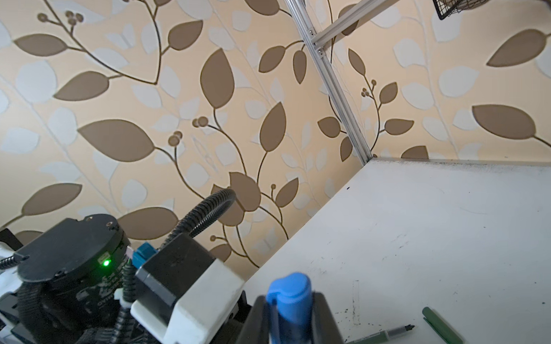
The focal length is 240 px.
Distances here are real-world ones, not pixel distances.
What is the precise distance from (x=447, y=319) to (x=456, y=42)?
482 mm

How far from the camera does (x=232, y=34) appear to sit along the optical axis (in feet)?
2.294

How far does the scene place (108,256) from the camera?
173 mm

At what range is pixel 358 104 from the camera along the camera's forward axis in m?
0.794

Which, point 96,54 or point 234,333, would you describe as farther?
point 96,54

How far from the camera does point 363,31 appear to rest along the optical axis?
62.2cm

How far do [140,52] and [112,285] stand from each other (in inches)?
23.96

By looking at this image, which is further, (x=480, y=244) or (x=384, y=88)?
(x=384, y=88)

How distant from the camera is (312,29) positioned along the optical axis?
76.2 cm

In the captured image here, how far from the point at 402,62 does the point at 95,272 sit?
0.685m

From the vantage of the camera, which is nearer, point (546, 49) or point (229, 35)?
point (546, 49)

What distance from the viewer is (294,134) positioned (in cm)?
79.7

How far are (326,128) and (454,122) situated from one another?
0.382m

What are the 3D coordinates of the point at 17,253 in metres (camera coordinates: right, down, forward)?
(-0.180, 0.054, 0.180)

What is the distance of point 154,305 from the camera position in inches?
4.83

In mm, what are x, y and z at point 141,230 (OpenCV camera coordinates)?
(-346, 142, 648)

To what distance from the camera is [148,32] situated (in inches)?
24.44

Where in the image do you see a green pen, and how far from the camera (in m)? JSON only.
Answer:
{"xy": [382, 336], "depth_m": 0.355}
